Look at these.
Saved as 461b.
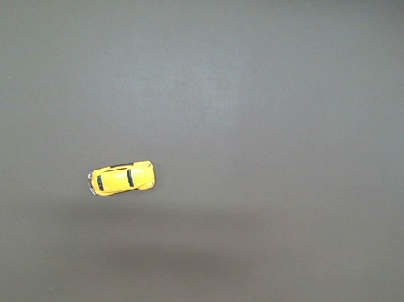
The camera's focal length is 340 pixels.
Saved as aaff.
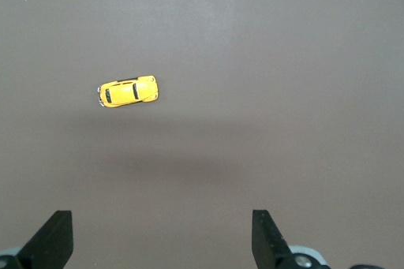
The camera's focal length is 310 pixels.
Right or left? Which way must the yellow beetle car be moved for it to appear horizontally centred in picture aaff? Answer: Right.
